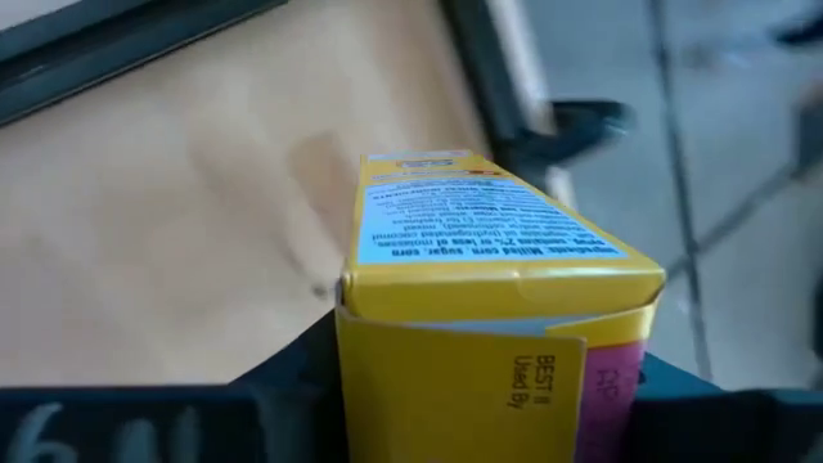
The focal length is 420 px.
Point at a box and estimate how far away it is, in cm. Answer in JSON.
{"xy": [495, 310], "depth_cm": 5.2}
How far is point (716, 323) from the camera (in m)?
2.228
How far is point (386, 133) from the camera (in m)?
0.203
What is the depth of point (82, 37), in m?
0.134
